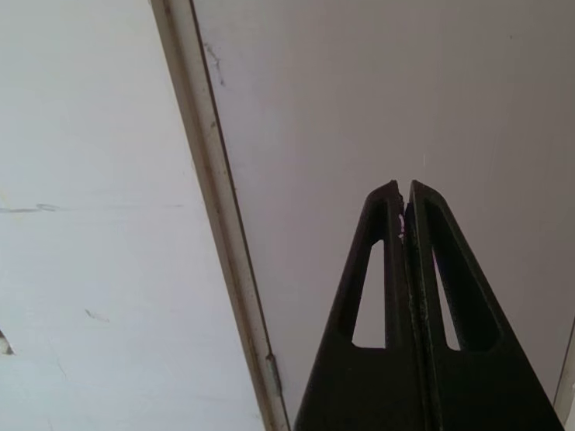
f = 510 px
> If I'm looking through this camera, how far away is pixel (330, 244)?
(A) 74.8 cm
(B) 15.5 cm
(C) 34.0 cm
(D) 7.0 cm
A
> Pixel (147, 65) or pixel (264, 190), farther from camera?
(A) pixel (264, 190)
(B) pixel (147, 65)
A
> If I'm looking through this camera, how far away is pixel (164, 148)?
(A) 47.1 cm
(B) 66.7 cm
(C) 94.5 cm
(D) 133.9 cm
B
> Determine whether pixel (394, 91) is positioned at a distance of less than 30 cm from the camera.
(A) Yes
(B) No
B
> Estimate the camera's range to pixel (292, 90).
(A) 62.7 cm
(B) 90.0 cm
A
